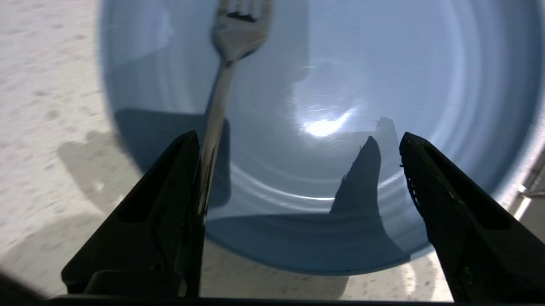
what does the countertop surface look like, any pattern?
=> It's a pale surface with darker brownish-grey speckles scattered across it.
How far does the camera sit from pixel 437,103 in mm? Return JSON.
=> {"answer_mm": 141}
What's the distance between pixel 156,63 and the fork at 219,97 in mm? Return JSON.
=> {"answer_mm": 33}
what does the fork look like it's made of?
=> Shiny metal
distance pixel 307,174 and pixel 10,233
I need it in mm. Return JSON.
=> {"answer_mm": 147}
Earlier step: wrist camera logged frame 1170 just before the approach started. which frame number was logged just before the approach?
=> Frame 1170 was logged just before the approach started.
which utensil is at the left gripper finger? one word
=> Fork
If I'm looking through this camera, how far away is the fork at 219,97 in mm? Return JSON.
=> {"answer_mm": 133}
